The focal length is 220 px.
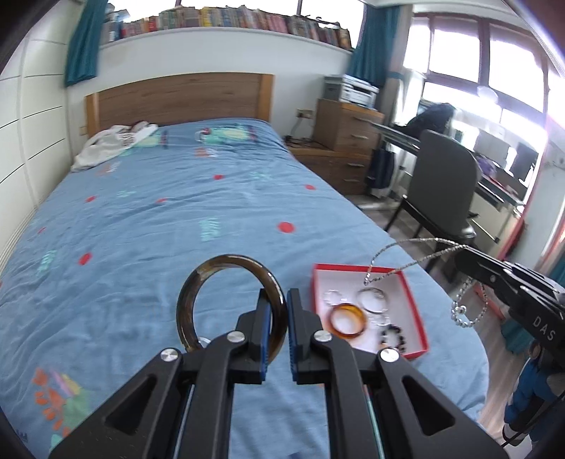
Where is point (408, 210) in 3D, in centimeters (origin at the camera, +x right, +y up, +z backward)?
(71.6, 15.2, -105.1)

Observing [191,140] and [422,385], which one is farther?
[191,140]

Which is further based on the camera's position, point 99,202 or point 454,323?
point 99,202

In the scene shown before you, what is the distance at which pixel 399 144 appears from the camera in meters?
1.236

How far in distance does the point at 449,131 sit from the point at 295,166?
1.099 meters

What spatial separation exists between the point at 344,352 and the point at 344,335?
1.016ft

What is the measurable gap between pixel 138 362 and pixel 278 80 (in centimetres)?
195.5

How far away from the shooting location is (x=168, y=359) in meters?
0.061

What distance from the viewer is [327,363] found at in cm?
6.8

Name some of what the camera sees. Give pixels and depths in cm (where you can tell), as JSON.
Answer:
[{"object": "wooden headboard", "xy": [180, 99], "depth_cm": 126.7}, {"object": "amber bangle", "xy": [348, 321]}, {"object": "dark brown bangle", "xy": [198, 282]}, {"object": "bed", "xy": [177, 212], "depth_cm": 57.4}, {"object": "dark bead bracelet", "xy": [394, 337]}, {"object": "chair", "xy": [441, 184], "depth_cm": 80.3}]

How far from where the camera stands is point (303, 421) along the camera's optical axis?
0.722 feet

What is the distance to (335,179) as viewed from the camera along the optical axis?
180.4 centimetres

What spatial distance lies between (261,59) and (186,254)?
1706mm

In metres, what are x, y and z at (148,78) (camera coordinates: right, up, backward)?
(-0.986, 1.204, -1.073)

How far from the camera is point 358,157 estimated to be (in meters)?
1.732

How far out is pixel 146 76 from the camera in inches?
41.90

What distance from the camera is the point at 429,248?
1416 millimetres

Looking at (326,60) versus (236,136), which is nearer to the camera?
(236,136)
